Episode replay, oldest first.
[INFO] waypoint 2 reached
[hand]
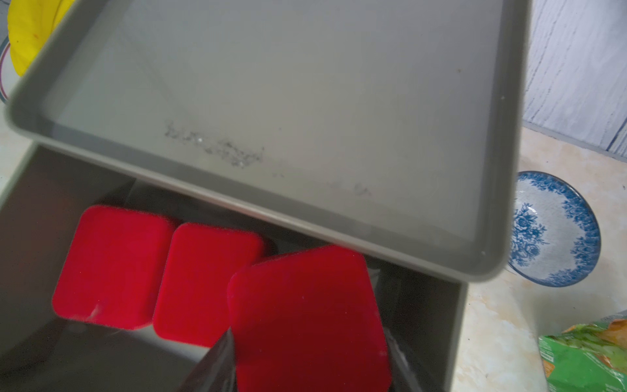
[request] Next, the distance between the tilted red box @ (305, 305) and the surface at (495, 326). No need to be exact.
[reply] Around 31cm.
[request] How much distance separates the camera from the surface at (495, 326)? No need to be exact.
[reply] Roughly 27cm.
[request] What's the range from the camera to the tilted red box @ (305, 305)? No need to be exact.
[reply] It's about 8cm away.
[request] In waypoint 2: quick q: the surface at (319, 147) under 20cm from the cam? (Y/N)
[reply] Y
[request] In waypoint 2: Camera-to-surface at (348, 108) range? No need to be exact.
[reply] The surface at (348, 108) sits about 10cm away.
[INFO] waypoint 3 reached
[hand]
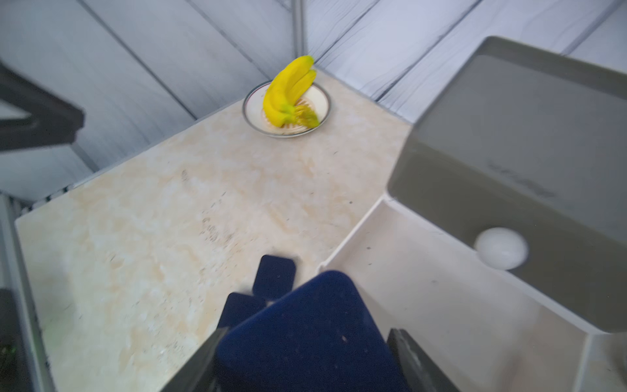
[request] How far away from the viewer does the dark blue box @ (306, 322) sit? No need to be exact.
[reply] Maybe 8cm.
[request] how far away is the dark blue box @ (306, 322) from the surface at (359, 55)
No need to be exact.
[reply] Around 60cm.
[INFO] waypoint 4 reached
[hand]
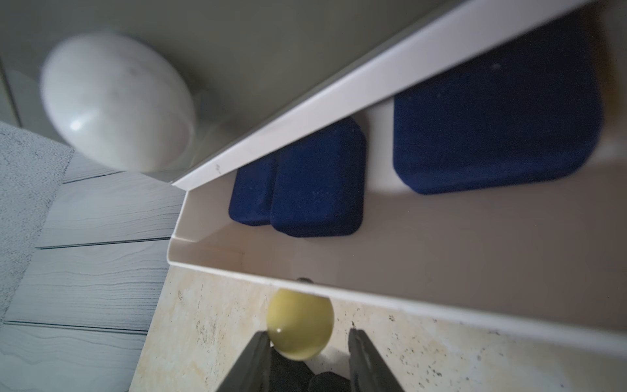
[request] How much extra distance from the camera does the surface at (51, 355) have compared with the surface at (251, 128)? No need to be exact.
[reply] Estimated 38cm.
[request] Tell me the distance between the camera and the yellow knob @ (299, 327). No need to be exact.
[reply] It's roughly 8cm from the lens.
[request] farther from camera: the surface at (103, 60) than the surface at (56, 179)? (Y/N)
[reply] N
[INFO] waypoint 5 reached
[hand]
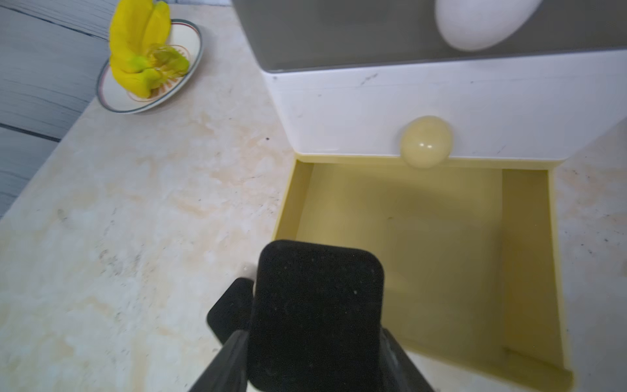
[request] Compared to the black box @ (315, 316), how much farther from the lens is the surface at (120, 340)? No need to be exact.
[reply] Something like 15cm.
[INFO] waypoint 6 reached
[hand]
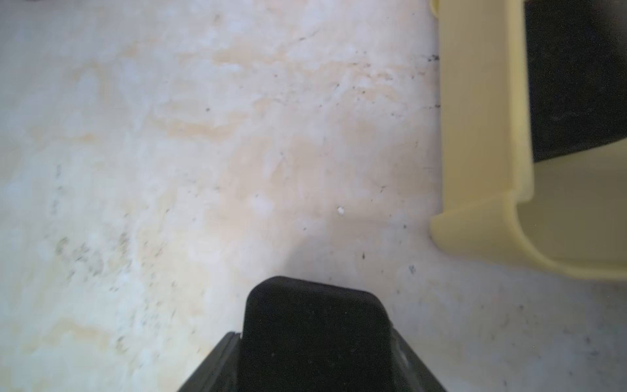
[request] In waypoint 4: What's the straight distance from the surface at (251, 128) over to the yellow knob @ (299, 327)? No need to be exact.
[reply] That's roughly 7cm.
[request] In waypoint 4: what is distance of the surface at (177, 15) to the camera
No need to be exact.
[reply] The depth is 4cm.
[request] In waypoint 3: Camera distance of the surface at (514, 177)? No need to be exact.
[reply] Estimated at 15cm.
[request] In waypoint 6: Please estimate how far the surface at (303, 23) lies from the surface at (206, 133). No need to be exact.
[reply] Roughly 9cm in a straight line.
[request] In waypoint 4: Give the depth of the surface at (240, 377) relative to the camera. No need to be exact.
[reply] The camera is 7cm from the surface at (240, 377).
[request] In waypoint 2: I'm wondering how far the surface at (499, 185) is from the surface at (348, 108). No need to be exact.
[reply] Straight line: 6cm.
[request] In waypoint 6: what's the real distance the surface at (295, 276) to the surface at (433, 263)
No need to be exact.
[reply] Estimated: 7cm.
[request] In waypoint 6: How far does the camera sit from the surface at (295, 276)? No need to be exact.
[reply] Roughly 12cm.
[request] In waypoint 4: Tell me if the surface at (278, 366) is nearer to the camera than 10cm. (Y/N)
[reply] N
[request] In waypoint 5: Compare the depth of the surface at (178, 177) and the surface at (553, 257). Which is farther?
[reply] the surface at (178, 177)
